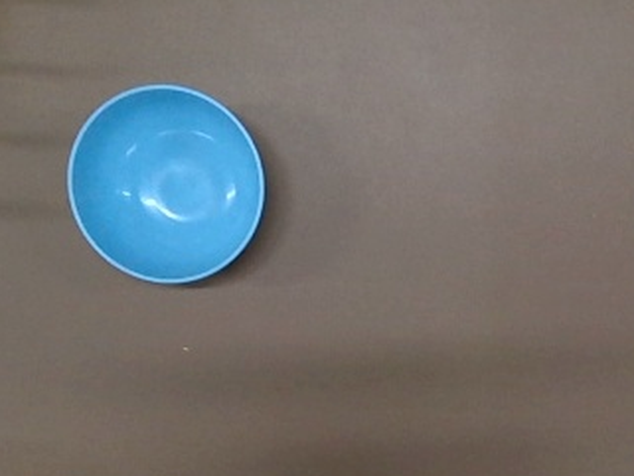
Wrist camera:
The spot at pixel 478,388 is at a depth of 0.584 m.
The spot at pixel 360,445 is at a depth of 0.596 m.
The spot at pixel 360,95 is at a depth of 0.582 m.
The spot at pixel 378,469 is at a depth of 0.596 m.
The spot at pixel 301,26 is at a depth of 0.584 m.
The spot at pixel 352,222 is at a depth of 0.588 m.
